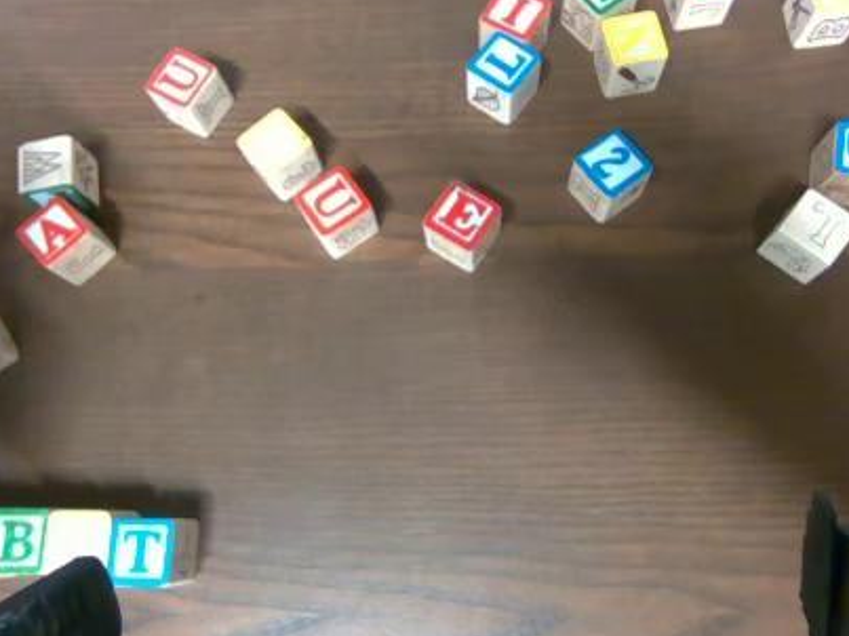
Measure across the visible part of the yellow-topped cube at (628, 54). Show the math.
Physical size ≈ 3.9 cm
Edge pixels: (594, 60), (667, 48)
Apparent size = √((667 - 594)² + (60 - 48)²) = 74 px
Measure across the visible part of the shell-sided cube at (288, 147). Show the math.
Physical size ≈ 3.3 cm
Edge pixels: (257, 173), (306, 133)
Apparent size = √((306 - 257)² + (173 - 133)²) = 63 px
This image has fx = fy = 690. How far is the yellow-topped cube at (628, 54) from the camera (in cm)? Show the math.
Depth = focal length × physical size / apparent size = 690 × 3.9 / 74 = 36.4 cm
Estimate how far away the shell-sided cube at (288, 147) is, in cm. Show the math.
Depth = focal length × physical size / apparent size = 690 × 3.3 / 63 = 36.1 cm
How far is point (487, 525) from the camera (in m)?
0.336
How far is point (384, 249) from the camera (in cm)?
37.4
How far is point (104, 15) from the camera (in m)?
0.421
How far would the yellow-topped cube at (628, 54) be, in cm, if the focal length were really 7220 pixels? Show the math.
Depth = focal length × physical size / apparent size = 7220 × 3.9 / 74 = 380.5 cm
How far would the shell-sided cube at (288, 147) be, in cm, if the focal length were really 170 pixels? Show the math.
Depth = focal length × physical size / apparent size = 170 × 3.3 / 63 = 8.9 cm
